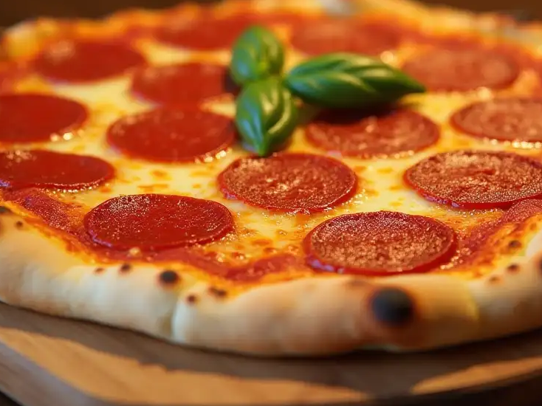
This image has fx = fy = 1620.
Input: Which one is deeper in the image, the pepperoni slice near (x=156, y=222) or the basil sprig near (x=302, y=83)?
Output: The basil sprig
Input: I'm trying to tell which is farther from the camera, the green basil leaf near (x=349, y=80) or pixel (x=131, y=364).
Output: The green basil leaf near (x=349, y=80)
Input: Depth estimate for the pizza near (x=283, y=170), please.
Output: 54.7 centimeters
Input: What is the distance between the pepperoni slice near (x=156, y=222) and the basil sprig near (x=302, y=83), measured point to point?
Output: 10.3 centimeters
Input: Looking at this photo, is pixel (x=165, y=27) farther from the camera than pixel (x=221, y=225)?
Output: Yes
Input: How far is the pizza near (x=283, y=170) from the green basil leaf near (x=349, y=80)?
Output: 5.5 centimeters
